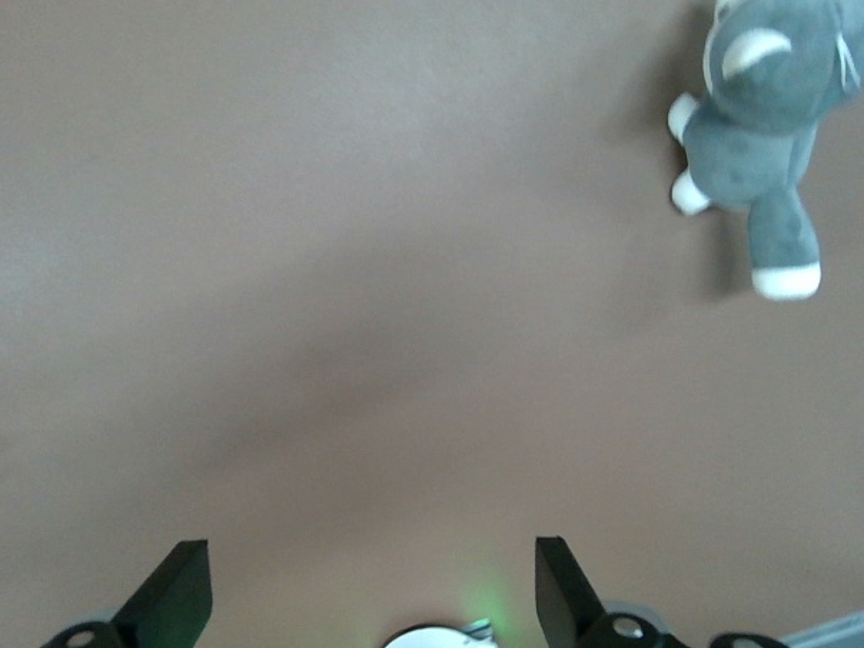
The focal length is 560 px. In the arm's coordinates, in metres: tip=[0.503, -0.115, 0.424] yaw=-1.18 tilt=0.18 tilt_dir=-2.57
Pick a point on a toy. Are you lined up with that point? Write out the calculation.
Toy: pixel (783, 57)
Going straight down, the gripper lands at: (380, 285)
Gap right in the image ≈ 0.285 m
Gap up in the image ≈ 0.183 m
Image right, in the arm's axes = (cos(yaw), sin(yaw)) = (cos(-1.18), sin(-1.18)) = (0.381, -0.925)
Image up, in the arm's axes = (-sin(yaw), cos(yaw)) = (0.925, 0.381)
Move = gap right * image right + gap up * image up = 0.285 * (0.381, -0.925) + 0.183 * (0.925, 0.381) = (0.278, -0.194) m
New position = tip + move = (0.503, -0.115) + (0.278, -0.194) = (0.781, -0.309) m
Length of the move = sqrt(0.278^2 + (-0.194)^2) = 0.339 m
Lined up (within 0.02 m)? 0.339 >= 0.02, so no
